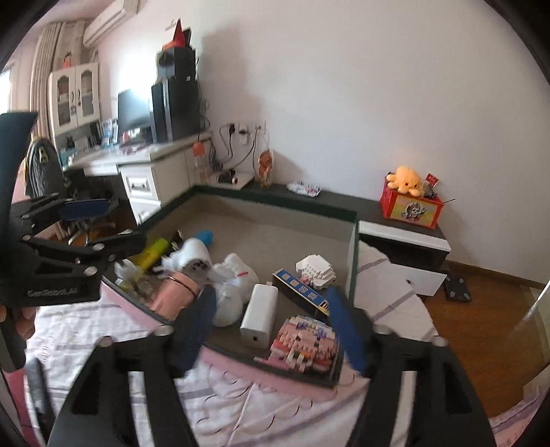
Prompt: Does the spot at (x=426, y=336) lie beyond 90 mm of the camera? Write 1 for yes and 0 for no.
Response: 1

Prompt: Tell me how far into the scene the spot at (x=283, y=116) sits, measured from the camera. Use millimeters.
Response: Approximately 1048 mm

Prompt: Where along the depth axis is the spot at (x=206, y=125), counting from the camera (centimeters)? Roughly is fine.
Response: Approximately 120 cm

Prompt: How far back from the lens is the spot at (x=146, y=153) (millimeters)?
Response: Approximately 825 mm

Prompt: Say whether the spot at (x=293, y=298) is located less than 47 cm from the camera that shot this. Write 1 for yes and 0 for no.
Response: 1

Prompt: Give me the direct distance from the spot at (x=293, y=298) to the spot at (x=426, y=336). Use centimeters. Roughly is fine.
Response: Approximately 17 cm

